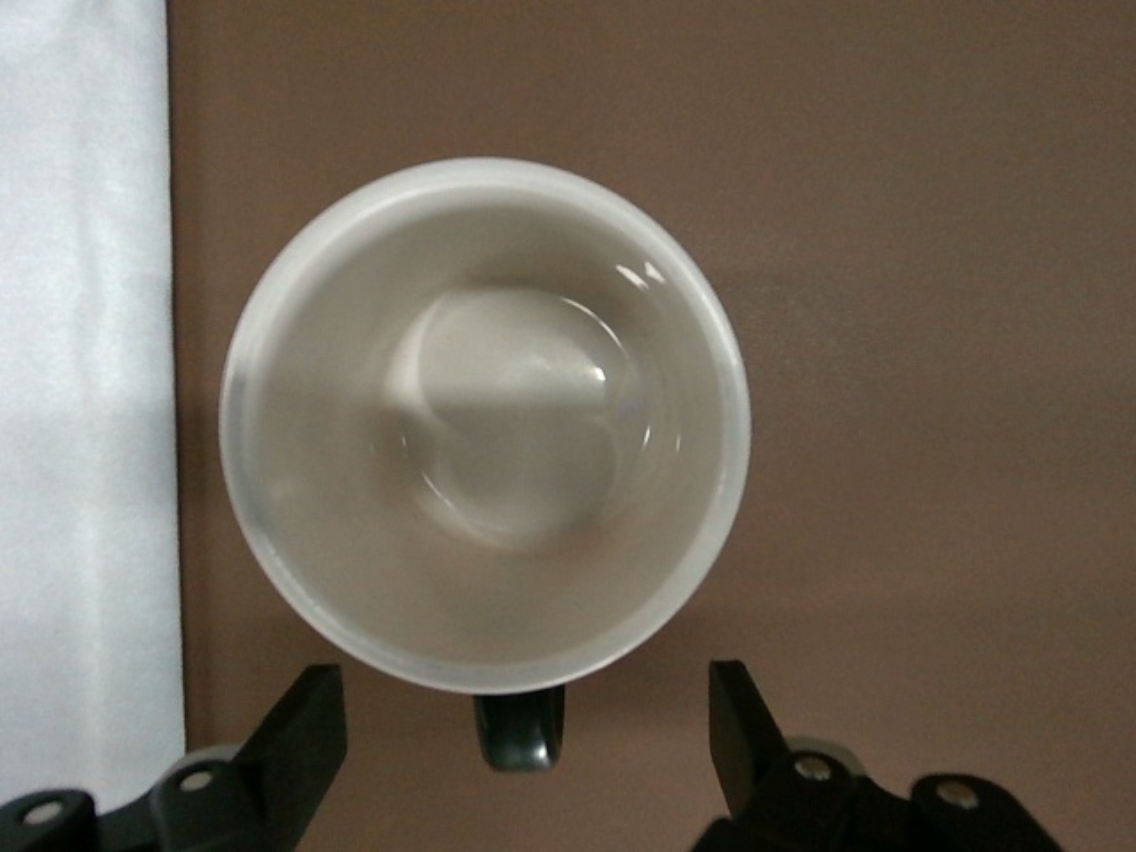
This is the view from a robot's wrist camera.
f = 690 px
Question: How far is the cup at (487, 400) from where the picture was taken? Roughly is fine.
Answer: ~0.20 m

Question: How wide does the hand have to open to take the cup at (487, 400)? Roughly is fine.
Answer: ~0.12 m

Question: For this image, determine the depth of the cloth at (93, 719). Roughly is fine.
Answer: ~0.22 m

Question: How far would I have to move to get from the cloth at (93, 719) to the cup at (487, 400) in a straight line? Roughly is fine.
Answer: ~0.16 m

